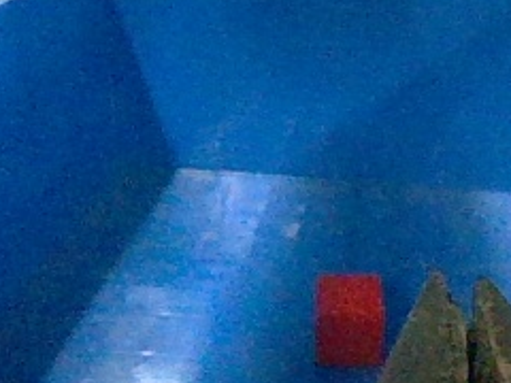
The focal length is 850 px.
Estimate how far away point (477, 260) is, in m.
0.571
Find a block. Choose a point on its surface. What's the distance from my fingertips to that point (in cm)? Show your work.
Where the fingertips would meet: pixel (458, 301), depth ~ 10.1 cm
Block: pixel (352, 318), depth ~ 44.8 cm
Ahead = object depth - fingertip depth = 44.8 - 10.1 = 34.7 cm
Right of the fingertips ~ -2.5 cm
Down from the fingertips ~ 8.7 cm
Total distance = sqrt(ahead**2 + right**2 + down**2) = sqrt(34.7**2 + (-2.5)**2 + 8.7**2) = 35.9 cm
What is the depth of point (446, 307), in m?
0.091
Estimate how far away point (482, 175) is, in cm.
65.5
